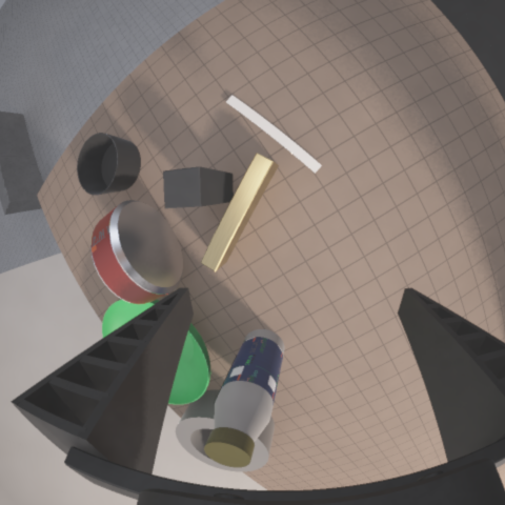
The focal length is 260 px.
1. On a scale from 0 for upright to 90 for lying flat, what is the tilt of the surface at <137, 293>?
Approximately 46°.
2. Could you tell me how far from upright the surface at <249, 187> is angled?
Approximately 89°.
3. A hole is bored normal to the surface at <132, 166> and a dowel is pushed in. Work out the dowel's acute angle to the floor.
Approximately 4°.
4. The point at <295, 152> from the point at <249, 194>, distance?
Approximately 5.4 centimetres.
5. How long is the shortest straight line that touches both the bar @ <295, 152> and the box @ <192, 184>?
Approximately 4.5 centimetres.
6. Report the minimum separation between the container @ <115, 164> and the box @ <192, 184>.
Approximately 7.1 centimetres.
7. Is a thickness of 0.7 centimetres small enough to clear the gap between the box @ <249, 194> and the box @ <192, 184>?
No.
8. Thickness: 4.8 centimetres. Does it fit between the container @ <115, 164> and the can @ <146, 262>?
No.
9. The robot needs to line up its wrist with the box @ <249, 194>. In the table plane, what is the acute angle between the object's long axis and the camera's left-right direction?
Approximately 62°.
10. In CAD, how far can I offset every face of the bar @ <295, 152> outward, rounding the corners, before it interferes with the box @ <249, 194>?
Approximately 1.5 centimetres.
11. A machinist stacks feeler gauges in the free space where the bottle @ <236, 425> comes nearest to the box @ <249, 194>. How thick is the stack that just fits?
Approximately 7.3 centimetres.
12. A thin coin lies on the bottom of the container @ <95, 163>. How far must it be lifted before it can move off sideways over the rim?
Approximately 3.4 centimetres.
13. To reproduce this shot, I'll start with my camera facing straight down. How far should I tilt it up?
Approximately 18°.
